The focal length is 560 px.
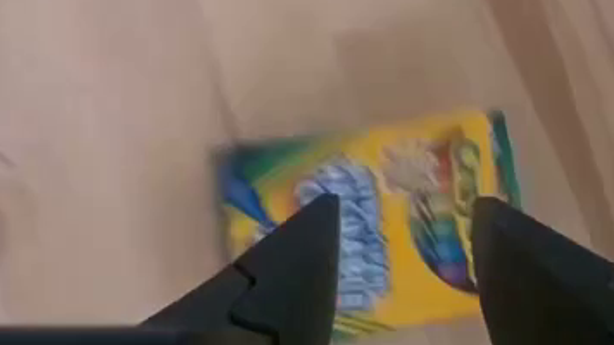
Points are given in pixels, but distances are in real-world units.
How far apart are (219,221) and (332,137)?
0.052 m

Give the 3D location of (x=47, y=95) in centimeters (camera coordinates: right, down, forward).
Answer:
(-9.3, -2.8, 20.8)

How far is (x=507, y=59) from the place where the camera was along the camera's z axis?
0.736 ft

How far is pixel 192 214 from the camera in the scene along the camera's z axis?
0.696 ft

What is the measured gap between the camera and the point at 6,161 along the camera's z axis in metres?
0.207

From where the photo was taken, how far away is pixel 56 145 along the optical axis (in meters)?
0.209

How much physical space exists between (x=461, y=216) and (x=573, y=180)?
0.067m

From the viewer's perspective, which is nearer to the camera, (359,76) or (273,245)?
(273,245)

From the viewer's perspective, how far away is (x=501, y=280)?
3.54 inches

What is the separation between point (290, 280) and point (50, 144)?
16.5 cm

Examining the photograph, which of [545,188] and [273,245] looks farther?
[545,188]

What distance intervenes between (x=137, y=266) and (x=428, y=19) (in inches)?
5.77

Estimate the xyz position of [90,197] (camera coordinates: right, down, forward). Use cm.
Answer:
(-7.7, 0.8, 20.9)

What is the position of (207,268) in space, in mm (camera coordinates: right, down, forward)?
(-35, 34, 213)

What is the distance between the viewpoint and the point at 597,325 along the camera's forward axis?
0.061 meters

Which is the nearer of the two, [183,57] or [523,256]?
[523,256]

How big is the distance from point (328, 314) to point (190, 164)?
0.433 feet

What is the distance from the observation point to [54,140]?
0.684ft

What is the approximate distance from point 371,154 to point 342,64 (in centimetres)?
4.5

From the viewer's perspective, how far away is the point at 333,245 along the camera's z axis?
90 millimetres

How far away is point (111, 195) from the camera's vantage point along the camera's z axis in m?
0.210
